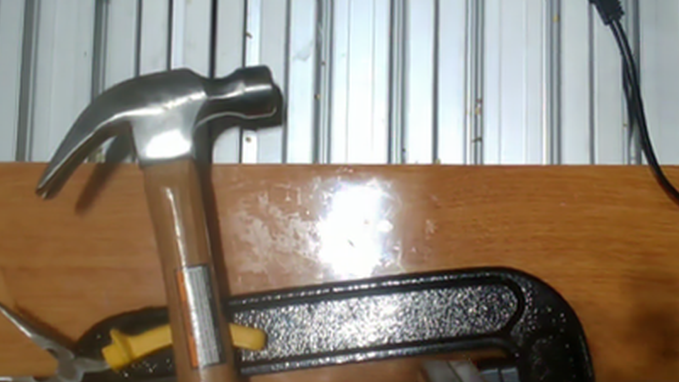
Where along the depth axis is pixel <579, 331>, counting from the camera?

42.5 centimetres

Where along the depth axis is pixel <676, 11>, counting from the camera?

45.8 centimetres

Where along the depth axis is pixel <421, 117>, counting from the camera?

45.8 centimetres

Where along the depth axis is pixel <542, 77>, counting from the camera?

45.7 centimetres

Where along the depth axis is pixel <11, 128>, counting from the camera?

46.9 centimetres

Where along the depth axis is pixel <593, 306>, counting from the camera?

43.7 centimetres

